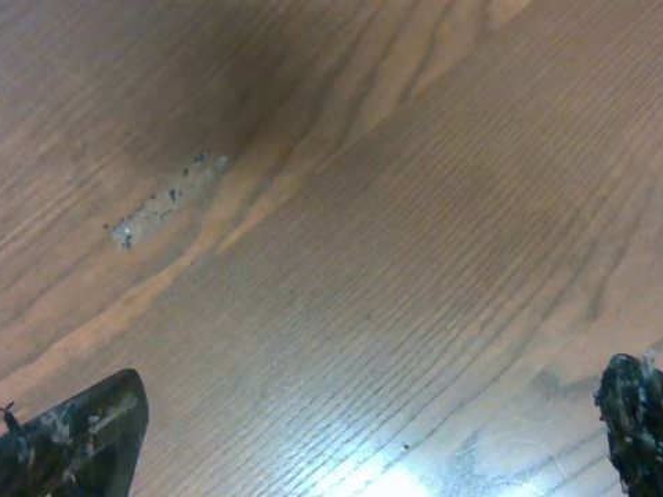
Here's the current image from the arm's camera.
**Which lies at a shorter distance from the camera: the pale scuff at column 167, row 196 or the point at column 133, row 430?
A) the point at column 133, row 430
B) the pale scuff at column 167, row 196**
A

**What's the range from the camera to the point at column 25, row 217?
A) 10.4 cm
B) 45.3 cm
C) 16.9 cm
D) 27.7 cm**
D

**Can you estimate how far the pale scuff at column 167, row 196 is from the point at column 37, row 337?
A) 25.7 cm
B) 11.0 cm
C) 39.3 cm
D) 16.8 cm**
B

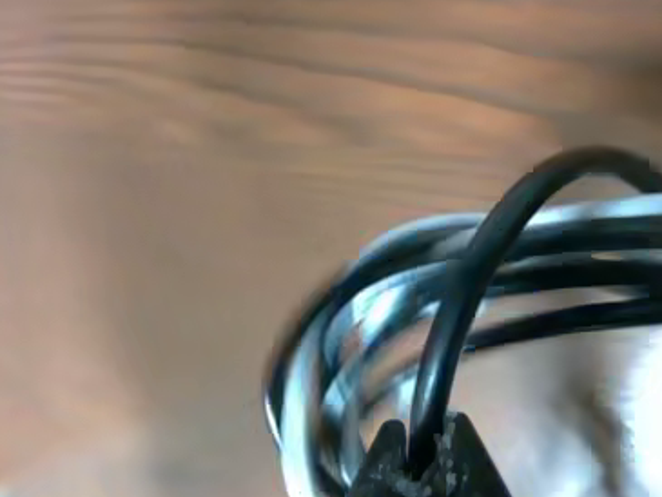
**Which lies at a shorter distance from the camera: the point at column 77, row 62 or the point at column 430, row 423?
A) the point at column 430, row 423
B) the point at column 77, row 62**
A

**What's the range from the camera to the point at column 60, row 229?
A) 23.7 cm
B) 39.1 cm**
B

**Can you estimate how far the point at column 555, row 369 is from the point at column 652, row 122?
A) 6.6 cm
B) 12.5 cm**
A

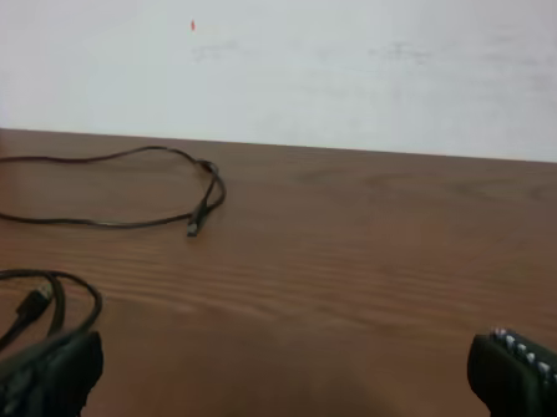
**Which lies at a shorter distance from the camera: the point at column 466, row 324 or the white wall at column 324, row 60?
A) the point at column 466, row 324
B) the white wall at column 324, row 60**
A

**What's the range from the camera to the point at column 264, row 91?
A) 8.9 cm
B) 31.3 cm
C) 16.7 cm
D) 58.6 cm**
D

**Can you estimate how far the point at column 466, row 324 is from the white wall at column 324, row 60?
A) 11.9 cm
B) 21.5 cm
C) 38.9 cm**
C

